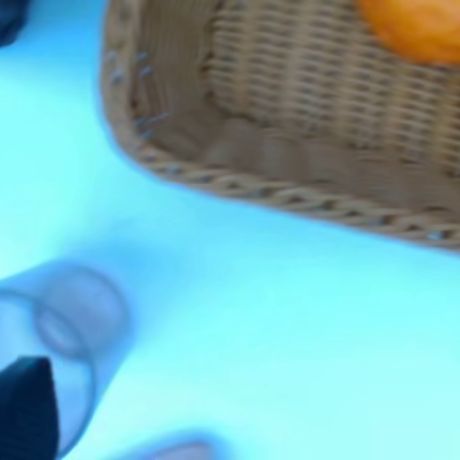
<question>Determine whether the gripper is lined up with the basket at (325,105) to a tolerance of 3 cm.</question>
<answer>no</answer>
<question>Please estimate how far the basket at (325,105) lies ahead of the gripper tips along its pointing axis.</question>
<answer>around 18.5 cm</answer>
